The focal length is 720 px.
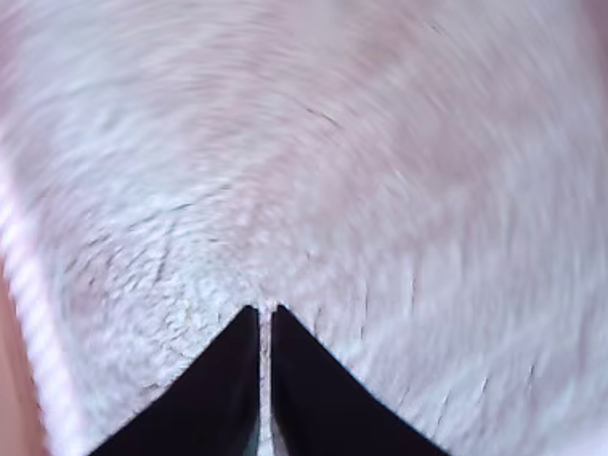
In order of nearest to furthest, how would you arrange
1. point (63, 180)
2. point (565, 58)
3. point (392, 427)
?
point (392, 427) < point (63, 180) < point (565, 58)

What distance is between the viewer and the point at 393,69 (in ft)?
0.769

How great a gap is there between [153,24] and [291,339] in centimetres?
14.3

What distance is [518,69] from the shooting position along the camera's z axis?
0.241m

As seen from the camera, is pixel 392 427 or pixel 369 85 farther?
pixel 369 85

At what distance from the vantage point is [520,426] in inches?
8.73

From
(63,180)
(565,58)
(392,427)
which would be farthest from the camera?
(565,58)

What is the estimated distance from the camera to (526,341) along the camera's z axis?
22.6 cm

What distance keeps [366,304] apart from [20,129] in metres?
0.117

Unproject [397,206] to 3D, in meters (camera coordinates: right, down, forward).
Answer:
(0.029, -0.007, 0.227)

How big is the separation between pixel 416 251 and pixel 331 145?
4.2 centimetres

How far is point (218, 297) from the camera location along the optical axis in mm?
213

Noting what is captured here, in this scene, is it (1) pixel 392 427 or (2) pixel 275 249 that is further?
(2) pixel 275 249

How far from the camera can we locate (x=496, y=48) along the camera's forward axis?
0.792ft

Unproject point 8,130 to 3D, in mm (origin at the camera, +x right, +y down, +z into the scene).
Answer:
(-89, -29, 213)

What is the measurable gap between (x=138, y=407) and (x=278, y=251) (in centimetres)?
5.9

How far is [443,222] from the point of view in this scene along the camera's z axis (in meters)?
0.229

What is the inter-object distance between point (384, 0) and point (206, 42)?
0.061 metres

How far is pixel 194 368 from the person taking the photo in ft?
0.344

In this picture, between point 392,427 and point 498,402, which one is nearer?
point 392,427

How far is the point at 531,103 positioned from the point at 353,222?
0.236 feet

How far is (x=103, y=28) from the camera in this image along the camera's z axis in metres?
0.223

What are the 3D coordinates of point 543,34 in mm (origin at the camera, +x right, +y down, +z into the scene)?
(79, -65, 245)
